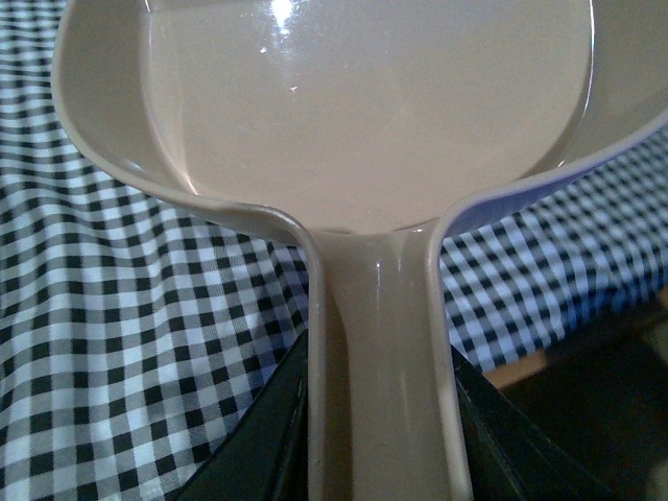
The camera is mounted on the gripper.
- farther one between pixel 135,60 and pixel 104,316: pixel 104,316
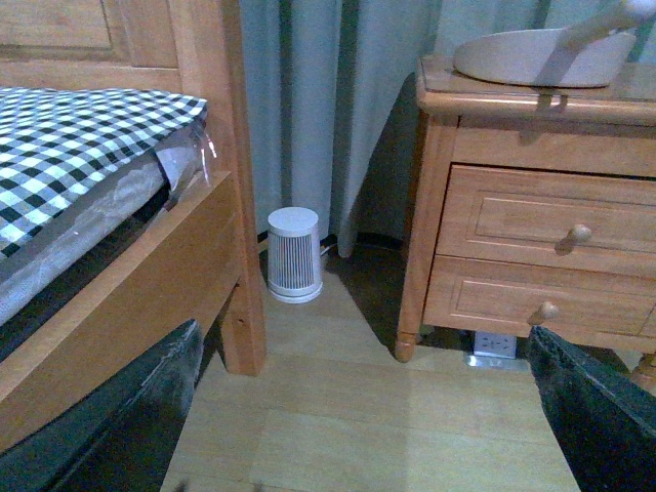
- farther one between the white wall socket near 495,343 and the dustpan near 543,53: the white wall socket
